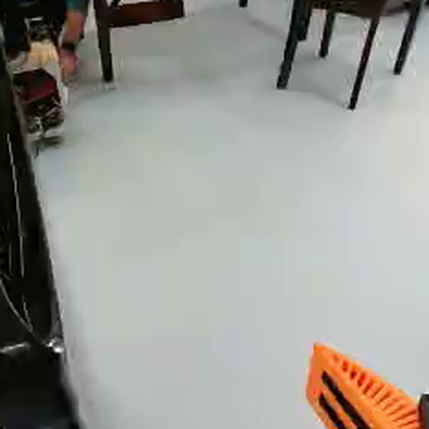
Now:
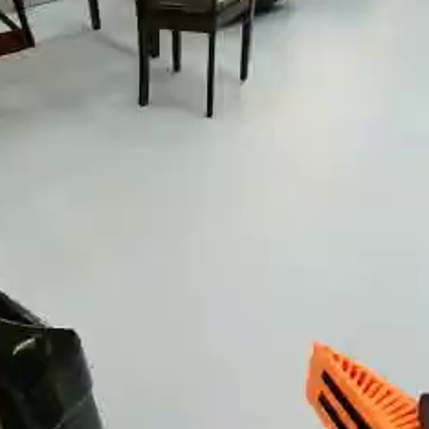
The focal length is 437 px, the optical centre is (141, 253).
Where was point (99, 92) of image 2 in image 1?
[239, 69]
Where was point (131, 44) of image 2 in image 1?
[277, 24]
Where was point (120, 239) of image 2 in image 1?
[239, 216]
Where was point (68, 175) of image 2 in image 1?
[196, 146]
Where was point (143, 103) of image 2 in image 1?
[282, 86]
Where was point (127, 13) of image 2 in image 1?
out of view
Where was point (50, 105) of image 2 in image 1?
[186, 77]
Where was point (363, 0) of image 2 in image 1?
out of view
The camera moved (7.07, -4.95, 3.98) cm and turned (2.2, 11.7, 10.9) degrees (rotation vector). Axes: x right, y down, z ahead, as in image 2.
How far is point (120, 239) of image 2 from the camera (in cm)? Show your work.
In image 1: (239, 216)
Lens distortion: small
Without the rotation = (239, 216) rotated by (-2.2, -11.7, -10.9) degrees = (142, 224)
Parallax in x = 142 − 120 = 22 px
Pixels from centre = 142 − 141 = 1 px
Depth = (focal length × move right − pixels from centre × move ahead) / parallax = (437 × 7.07 − 1 × 3.98) / 22 = (3089.59 − 3.98) / 22 = 3085.61 / 22 = 140.3 cm
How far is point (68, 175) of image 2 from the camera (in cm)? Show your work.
In image 1: (196, 146)
Lens distortion: small
Without the rotation = (196, 146) rotated by (-2.2, -11.7, -10.9) degrees = (87, 164)
Parallax in x = 87 − 68 = 19 px
Pixels from centre = 87 − 141 = -54 px
Depth = (focal length × move right − pixels from centre × move ahead) / parallax = (437 × 7.07 − (-54) × 3.98) / 19 = (3089.59 − (-214.92)) / 19 = 3304.51 / 19 = 173.9 cm
